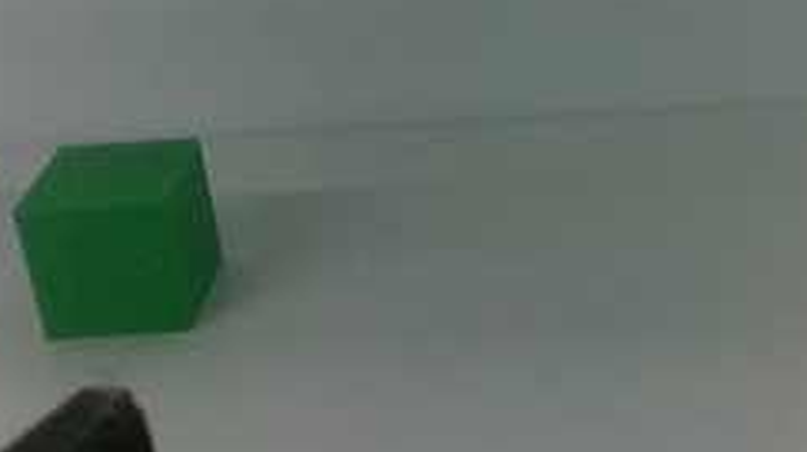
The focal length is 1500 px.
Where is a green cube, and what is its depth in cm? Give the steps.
Pixel: (117, 221)
Endpoints: (23, 244), (218, 233)
Size in pixels = √((218 − 23)² + (244 − 233)²) = 195 px
Physical size ≈ 6.8 cm
Depth = focal length × physical size ÷ size in pixels = 1500 × 6.8 ÷ 195 = 52.3 cm
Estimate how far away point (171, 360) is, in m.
0.51
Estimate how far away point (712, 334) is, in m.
0.49
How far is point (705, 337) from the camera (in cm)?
48.8
